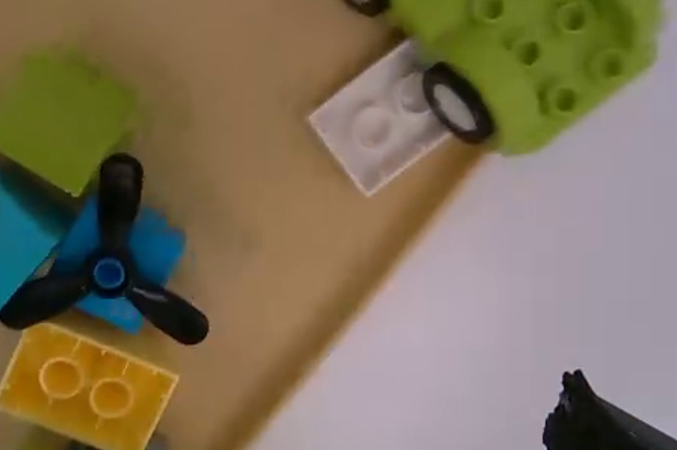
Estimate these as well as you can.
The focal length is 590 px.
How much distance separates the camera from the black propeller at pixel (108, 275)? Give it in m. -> The camera is 0.168 m from the black propeller at pixel (108, 275).
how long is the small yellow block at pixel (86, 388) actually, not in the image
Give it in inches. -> My estimate is 1.9 in.
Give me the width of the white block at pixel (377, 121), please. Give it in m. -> 0.035 m
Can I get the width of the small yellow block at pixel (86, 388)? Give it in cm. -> Around 3.0 cm across.
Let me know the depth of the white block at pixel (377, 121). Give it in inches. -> About 7.3 in.
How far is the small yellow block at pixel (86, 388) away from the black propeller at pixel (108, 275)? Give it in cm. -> Around 3.9 cm.
